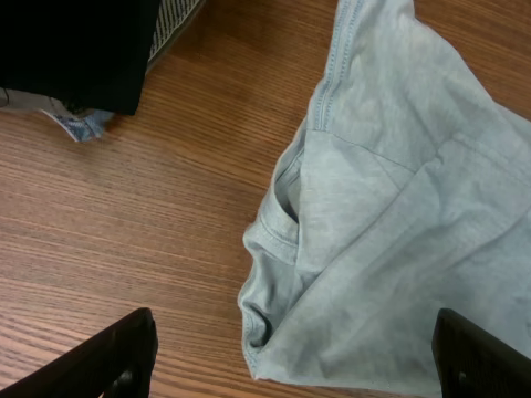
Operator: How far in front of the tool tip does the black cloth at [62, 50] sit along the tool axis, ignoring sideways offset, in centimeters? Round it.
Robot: Around 5 cm.
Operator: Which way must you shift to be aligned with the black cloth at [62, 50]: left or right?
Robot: Left.
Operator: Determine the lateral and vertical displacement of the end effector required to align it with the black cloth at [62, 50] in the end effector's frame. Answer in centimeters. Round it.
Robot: 7 cm to the left, 7 cm up.
